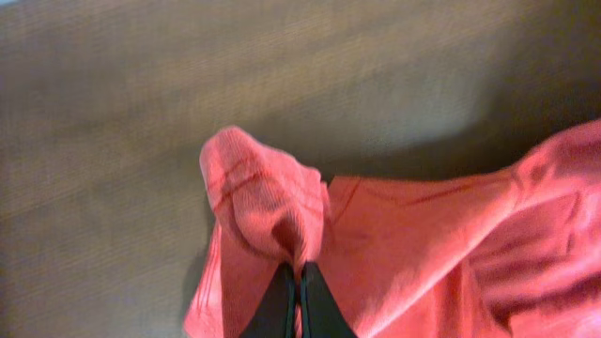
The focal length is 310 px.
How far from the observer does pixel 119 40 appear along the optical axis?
0.230m

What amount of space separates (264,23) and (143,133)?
129 millimetres

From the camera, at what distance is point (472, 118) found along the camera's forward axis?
0.269 metres

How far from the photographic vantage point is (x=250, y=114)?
0.800 ft

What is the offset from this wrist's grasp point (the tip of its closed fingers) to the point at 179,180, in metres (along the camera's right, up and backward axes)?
(-0.093, 0.025, -0.142)

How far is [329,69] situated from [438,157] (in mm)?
121

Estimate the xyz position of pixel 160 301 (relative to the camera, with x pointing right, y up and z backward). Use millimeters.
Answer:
(-110, -103, -236)

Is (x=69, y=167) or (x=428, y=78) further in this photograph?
(x=428, y=78)

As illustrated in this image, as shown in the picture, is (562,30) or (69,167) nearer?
(69,167)

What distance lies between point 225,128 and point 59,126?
122mm

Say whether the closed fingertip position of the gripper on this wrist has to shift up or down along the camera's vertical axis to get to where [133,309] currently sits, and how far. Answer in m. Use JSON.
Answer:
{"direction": "down", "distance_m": 0.074}

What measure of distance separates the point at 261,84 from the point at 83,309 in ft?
0.722

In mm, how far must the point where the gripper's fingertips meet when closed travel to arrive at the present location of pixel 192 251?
169

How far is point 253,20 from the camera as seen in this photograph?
24.4cm

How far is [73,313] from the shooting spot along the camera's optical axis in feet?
0.747

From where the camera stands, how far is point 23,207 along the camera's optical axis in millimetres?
223

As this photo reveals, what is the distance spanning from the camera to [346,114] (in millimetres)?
254

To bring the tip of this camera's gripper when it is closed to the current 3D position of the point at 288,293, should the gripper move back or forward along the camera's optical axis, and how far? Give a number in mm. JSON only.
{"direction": "back", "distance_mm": 23}

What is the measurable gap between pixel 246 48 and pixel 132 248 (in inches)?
7.08

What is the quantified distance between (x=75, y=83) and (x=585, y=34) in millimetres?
444

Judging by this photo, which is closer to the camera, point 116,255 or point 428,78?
point 116,255

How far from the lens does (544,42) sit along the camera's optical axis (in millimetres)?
278

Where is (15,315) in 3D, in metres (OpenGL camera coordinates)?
(-0.210, -0.107, -0.223)

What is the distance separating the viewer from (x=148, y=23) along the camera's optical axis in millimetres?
233

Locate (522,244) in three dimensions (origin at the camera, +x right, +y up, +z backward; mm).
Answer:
(170, -57, -232)
